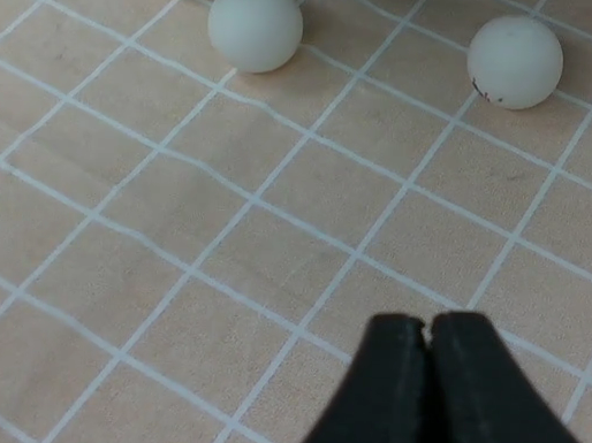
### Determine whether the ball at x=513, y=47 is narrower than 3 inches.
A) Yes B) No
A

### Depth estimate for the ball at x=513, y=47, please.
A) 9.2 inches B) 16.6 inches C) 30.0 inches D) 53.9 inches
B

